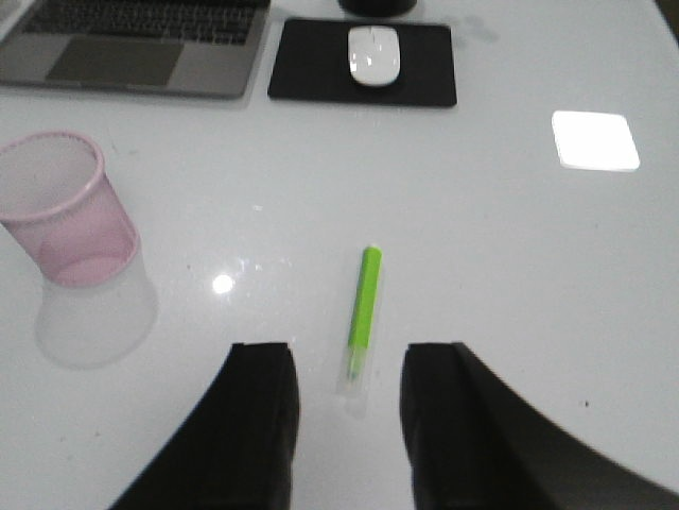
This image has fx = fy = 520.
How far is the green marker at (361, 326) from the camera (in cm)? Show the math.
Physical size ≈ 11.3 cm
Endpoints: (352, 383), (374, 246)
Size in the image = √((374 − 352)² + (383 − 246)²) = 139 px
Depth = focal length × physical size / size in the image = 520 × 11.3 / 139 = 42.3 cm
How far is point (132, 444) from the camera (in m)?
0.361
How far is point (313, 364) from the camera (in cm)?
39.4
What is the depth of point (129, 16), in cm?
64.2
